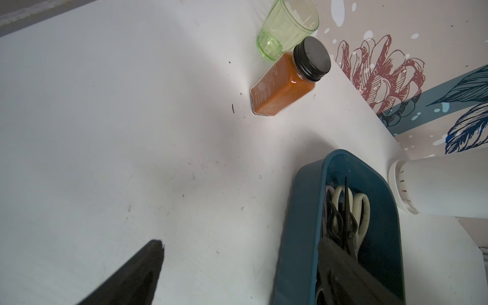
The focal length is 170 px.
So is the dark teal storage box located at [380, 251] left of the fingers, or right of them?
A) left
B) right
B

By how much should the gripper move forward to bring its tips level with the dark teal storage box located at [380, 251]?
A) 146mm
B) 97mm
B

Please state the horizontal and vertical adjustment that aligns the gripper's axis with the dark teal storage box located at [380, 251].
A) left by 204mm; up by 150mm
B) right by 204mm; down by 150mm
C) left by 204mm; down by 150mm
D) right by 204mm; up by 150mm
B

